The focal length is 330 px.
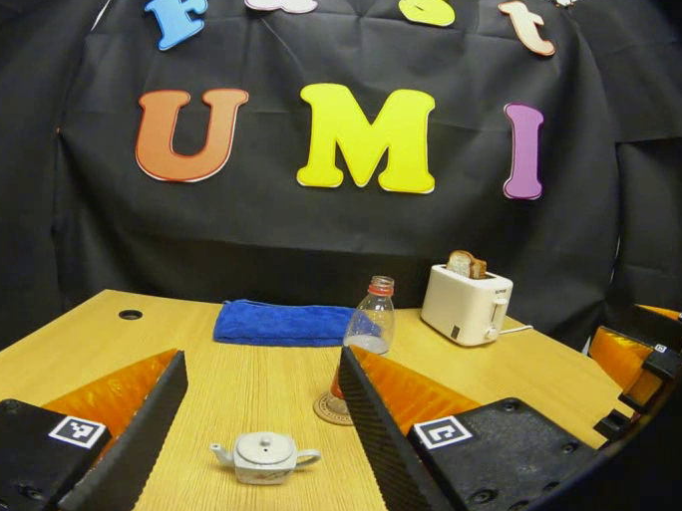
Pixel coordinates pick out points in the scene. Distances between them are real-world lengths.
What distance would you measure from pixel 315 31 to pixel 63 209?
893 mm

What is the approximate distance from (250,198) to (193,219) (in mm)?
148

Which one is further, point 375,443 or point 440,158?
point 440,158

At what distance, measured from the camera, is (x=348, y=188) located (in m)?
0.711

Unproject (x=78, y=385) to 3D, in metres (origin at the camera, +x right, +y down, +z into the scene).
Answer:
(-0.336, 0.223, 0.284)

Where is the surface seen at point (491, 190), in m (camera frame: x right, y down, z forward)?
(0.391, -0.170, 0.726)

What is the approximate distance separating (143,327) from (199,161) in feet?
1.485

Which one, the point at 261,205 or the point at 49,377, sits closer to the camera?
the point at 49,377

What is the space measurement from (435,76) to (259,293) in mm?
775

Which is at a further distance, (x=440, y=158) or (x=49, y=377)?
(x=440, y=158)

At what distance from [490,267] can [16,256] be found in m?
1.237

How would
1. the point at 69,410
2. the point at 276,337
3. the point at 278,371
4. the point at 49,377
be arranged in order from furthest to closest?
the point at 276,337
the point at 278,371
the point at 49,377
the point at 69,410

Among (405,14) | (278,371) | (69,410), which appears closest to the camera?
(69,410)

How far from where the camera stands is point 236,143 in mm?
673

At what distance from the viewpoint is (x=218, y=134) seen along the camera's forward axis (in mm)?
667

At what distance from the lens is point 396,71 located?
2.202 feet

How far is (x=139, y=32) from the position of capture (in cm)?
56.5

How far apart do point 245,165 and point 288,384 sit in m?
0.541

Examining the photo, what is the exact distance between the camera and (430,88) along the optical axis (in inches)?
26.83

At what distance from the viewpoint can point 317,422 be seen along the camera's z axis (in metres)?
0.361

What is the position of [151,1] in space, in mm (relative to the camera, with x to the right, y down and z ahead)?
(-552, -925, 542)

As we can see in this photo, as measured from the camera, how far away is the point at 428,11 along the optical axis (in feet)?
2.071

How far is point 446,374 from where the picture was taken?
49.9 centimetres
